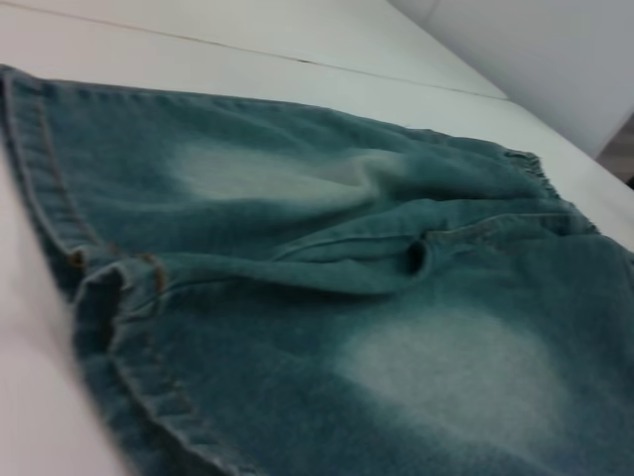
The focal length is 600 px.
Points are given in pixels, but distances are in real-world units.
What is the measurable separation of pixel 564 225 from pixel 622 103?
0.495 m

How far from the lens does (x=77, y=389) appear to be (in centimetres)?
21.1

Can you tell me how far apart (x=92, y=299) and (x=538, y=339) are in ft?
0.902

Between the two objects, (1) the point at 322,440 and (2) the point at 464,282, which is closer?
(1) the point at 322,440

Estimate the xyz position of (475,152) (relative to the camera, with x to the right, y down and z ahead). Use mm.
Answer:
(154, -84, 569)

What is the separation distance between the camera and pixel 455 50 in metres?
1.072

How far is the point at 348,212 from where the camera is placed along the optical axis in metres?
0.376

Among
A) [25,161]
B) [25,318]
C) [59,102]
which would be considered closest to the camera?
[25,318]

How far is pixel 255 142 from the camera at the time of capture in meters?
0.413

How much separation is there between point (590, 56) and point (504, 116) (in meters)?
0.208

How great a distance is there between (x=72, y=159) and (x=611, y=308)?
371 mm

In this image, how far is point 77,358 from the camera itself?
21.8 cm

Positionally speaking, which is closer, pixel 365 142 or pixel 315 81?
pixel 365 142

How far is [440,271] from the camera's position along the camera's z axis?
1.276 feet

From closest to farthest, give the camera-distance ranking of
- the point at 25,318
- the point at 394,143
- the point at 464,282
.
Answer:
1. the point at 25,318
2. the point at 464,282
3. the point at 394,143

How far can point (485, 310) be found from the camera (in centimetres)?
37.9

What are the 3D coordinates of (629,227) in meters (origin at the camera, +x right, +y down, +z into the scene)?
(0.360, -0.015, 0.689)

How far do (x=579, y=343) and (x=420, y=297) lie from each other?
0.412 ft

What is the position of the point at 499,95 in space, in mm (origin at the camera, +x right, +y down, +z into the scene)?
(290, -223, 933)

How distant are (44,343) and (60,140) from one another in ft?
0.441

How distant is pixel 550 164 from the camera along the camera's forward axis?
752mm

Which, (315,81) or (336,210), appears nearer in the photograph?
(336,210)

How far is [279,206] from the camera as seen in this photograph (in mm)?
334
